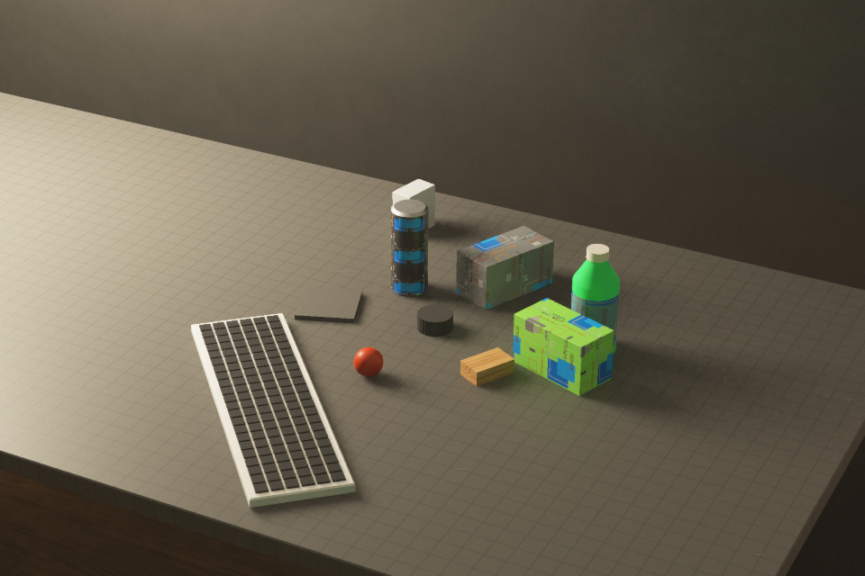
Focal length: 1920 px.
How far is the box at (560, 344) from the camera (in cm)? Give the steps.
Physical span ≈ 14.5 cm
Opposite edges: (513, 321), (611, 370)
Span in pixels = √((611 − 513)² + (370 − 321)²) = 110 px
Distance from the camera = focal length × physical span / span in pixels = 1920 × 14.5 / 110 = 253.1 cm
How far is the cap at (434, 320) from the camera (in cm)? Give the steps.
Physical span ≈ 4.9 cm
Opposite edges: (417, 320), (452, 320)
Span in pixels = 452 − 417 = 35 px
Distance from the camera = focal length × physical span / span in pixels = 1920 × 4.9 / 35 = 268.8 cm
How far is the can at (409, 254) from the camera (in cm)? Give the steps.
Physical span ≈ 14.1 cm
Opposite edges: (409, 200), (409, 296)
Span in pixels = 296 − 200 = 96 px
Distance from the camera = focal length × physical span / span in pixels = 1920 × 14.1 / 96 = 282.0 cm
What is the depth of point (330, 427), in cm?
243.7
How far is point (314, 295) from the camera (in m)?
2.748
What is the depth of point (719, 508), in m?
2.312
